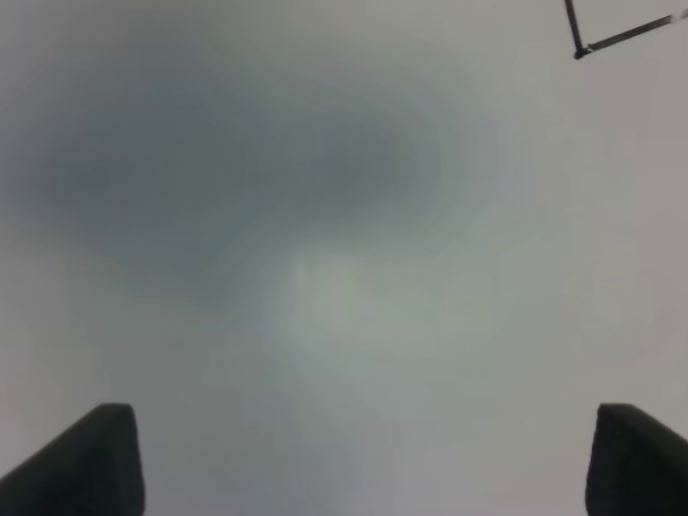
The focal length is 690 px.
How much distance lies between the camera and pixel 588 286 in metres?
0.26

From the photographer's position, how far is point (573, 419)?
0.891ft

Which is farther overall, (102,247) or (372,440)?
(372,440)

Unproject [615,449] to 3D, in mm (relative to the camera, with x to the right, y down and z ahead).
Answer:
(43, 31, 111)

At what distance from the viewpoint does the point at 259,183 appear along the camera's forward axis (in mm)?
230

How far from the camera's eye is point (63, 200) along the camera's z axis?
0.22 metres

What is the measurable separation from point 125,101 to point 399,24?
0.09m

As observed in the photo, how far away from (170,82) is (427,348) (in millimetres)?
129

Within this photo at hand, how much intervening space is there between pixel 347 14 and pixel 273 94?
3.4cm

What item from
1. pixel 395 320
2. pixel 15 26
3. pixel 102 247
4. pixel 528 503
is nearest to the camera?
pixel 15 26

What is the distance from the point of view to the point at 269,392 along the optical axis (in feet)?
0.82

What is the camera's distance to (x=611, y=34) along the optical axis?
233mm

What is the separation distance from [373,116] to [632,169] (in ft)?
0.32

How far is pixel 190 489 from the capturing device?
258 millimetres

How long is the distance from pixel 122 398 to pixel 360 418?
0.284ft

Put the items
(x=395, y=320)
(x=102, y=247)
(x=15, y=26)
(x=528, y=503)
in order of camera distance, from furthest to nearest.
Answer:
(x=528, y=503) → (x=395, y=320) → (x=102, y=247) → (x=15, y=26)

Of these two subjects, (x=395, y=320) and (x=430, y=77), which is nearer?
(x=430, y=77)

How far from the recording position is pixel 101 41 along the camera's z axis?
0.21 metres

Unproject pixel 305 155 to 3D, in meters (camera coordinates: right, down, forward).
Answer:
(-0.013, -0.034, 0.230)

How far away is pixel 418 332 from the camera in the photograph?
0.25 m

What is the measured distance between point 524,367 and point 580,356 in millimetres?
22

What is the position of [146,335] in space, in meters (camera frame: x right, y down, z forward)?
(-0.069, 0.027, 0.240)

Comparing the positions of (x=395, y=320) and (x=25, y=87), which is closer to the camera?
(x=25, y=87)
